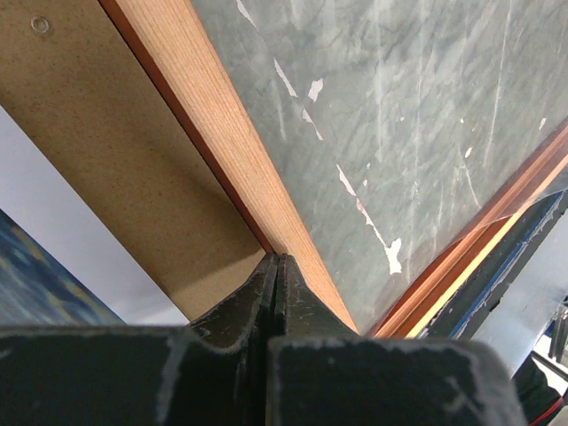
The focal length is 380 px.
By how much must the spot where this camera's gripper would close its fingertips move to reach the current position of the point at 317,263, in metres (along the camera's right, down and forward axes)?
(0.016, 0.003, 0.012)

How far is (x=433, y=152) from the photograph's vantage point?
21.7cm

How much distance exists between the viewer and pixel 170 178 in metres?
0.121

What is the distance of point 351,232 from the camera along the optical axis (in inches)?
7.94

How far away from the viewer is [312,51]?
140 millimetres

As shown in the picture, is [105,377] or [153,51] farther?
[153,51]

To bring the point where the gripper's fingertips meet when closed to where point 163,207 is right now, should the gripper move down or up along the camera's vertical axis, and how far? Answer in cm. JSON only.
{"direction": "up", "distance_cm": 2.0}

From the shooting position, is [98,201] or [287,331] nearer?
[287,331]

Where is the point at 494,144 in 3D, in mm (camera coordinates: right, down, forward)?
(147, -48, 261)

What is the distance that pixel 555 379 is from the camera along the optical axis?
1.234 meters

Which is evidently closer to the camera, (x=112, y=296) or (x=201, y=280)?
(x=112, y=296)

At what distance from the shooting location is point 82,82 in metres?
0.096

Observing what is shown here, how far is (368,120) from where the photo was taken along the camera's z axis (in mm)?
173

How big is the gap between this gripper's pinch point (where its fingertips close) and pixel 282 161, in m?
0.039

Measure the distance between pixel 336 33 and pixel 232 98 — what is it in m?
0.060

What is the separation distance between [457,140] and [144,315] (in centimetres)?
19.7

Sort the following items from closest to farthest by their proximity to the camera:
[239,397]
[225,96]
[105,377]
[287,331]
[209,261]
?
[105,377] < [239,397] < [287,331] < [225,96] < [209,261]

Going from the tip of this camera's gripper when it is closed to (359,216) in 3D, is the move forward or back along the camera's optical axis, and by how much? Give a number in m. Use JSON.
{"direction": "forward", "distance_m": 0.051}

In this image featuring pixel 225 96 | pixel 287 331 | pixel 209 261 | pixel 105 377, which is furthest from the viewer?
pixel 209 261

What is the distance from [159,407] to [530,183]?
34.2 cm

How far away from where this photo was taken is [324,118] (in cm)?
15.7

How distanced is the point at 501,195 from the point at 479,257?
0.184 ft

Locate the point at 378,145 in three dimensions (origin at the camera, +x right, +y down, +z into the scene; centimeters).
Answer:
(4.6, -3.3, 18.5)

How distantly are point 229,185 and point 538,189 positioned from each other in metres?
0.281

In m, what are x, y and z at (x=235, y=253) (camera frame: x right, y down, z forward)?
(-0.019, 0.016, 0.151)

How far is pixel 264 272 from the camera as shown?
4.58 inches

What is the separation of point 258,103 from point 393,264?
153 mm
